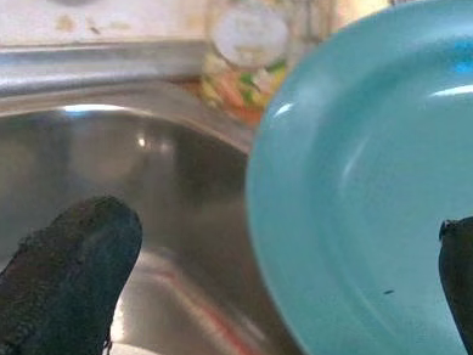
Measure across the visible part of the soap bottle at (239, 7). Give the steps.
Real size ≈ 7.0 cm
Edge pixels: (211, 4), (293, 15)
Apparent size = √((293 − 211)² + (15 − 4)²) = 83 px
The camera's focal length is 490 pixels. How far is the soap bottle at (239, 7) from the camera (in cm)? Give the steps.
Distance from the camera = focal length × real size ÷ apparent size = 490 × 7.0 ÷ 83 = 41.3 cm
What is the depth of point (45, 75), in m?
0.407
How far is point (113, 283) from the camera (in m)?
0.088
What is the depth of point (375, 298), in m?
0.166
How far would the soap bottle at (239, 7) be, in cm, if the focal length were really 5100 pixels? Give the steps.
Distance from the camera = focal length × real size ÷ apparent size = 5100 × 7.0 ÷ 83 = 430.1 cm
